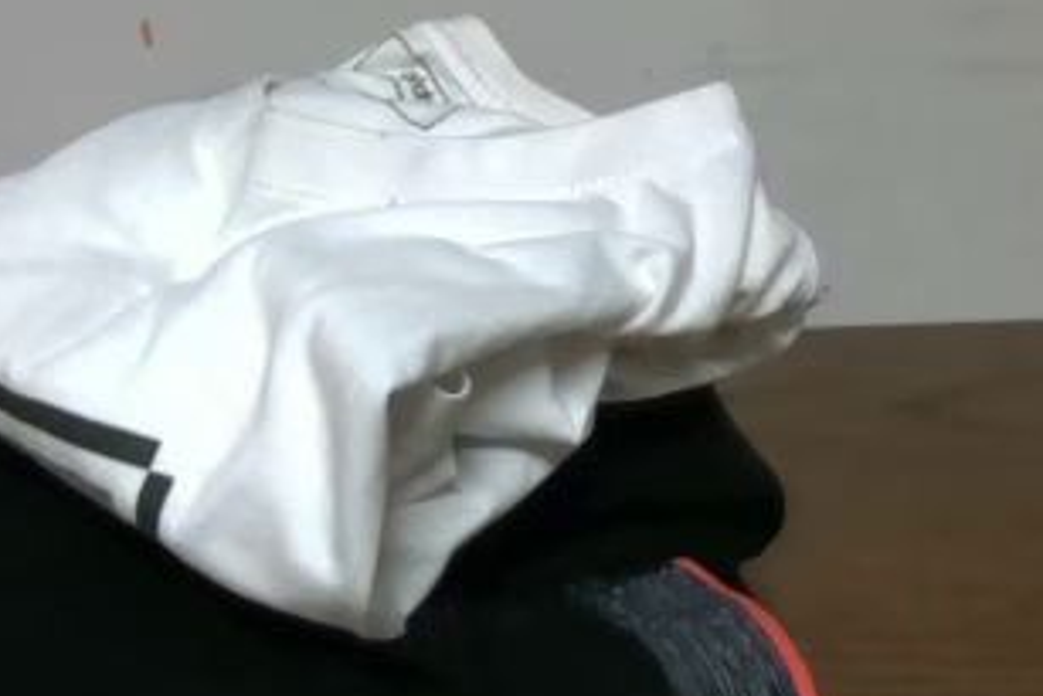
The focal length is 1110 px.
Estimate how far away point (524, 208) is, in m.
0.258
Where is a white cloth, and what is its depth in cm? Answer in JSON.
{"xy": [297, 314], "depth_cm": 21.7}
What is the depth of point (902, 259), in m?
0.611
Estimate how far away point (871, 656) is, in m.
0.384
